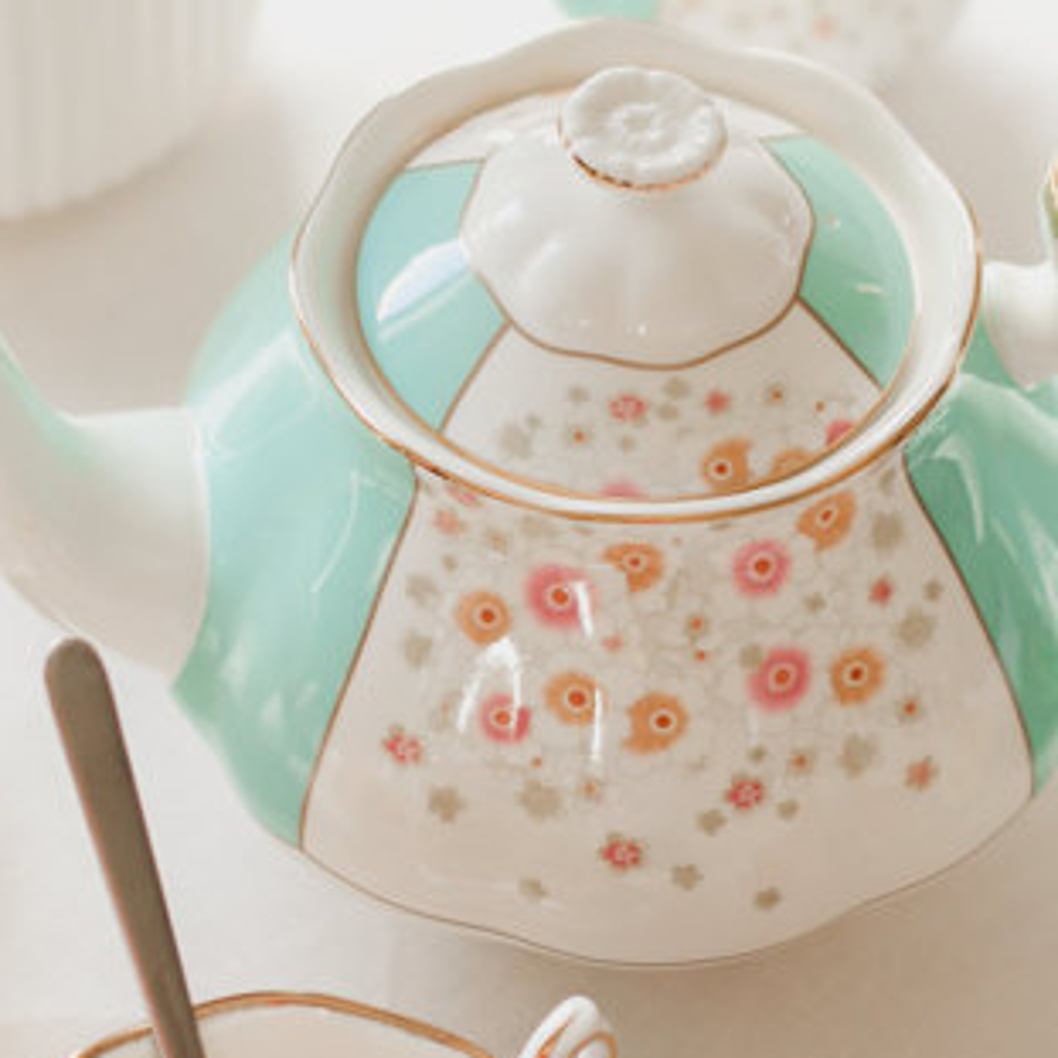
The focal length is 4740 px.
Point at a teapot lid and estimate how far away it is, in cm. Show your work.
Location: (634, 277)
Edge pixels: (294, 263), (974, 284)
Size in the image = √((974 − 294)² + (284 − 263)²) = 680 px
Real size ≈ 11.2 cm
Distance = focal length × real size / size in the image = 4740 × 11.2 / 680 = 78.1 cm
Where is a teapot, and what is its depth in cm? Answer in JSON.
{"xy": [637, 484], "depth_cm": 76.9}
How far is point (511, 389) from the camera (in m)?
0.771
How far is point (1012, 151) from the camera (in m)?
1.015
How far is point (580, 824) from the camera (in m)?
0.795
